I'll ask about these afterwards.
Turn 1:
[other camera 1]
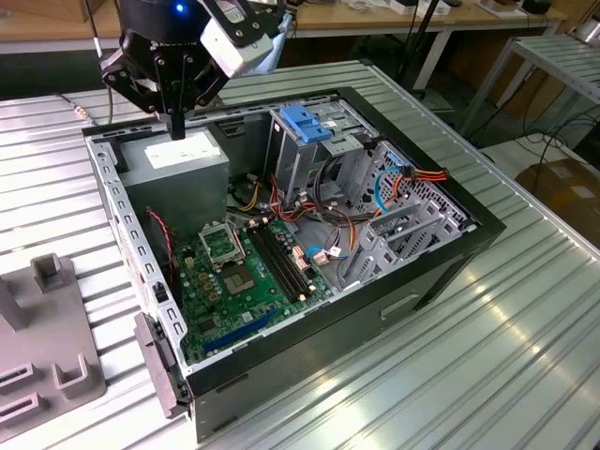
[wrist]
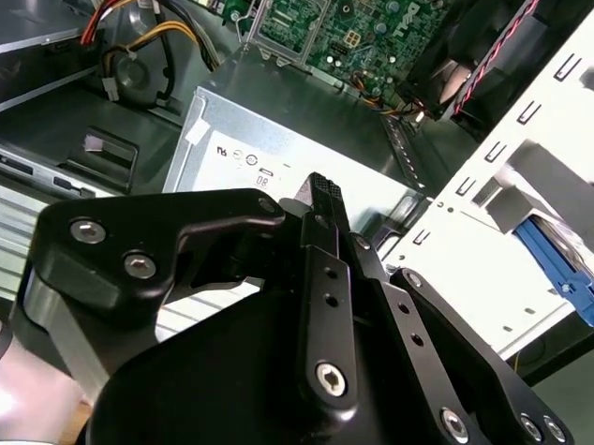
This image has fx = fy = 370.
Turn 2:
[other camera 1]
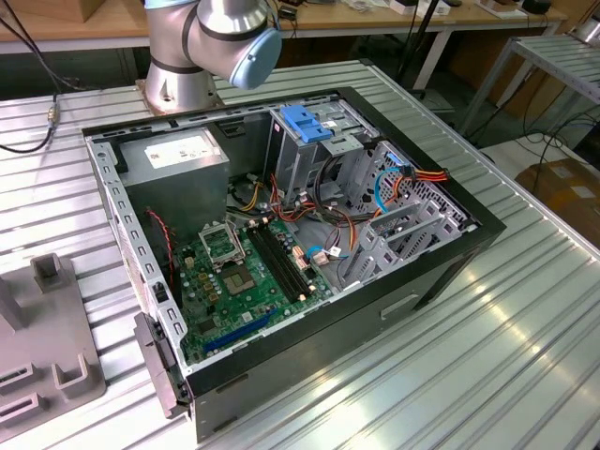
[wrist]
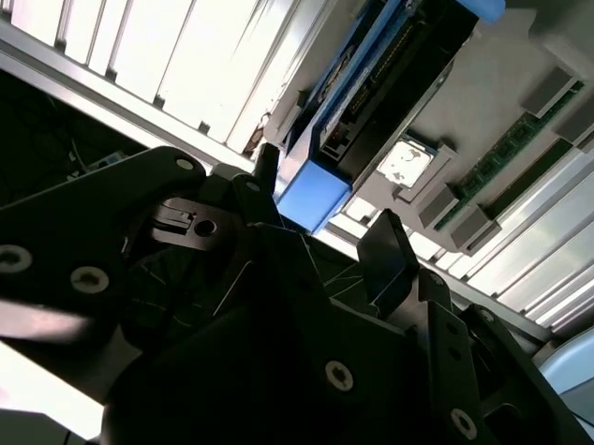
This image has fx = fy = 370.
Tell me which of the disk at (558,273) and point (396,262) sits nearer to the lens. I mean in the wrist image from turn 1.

point (396,262)

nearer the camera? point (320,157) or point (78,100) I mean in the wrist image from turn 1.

point (320,157)

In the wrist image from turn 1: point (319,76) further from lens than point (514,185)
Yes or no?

no

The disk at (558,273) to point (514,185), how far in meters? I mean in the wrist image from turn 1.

0.110 m

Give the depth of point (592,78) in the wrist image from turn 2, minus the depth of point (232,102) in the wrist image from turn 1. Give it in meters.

-0.059 m

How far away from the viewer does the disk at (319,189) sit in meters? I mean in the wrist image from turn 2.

0.143 m

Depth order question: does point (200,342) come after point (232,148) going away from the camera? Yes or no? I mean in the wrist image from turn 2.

no

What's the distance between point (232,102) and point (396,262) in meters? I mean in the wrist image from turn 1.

0.132 m

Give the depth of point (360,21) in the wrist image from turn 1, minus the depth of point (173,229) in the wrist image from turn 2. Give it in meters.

0.188 m

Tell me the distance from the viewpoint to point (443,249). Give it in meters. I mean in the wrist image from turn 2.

0.348 m

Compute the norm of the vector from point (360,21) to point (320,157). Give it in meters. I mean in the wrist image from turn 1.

0.151 m

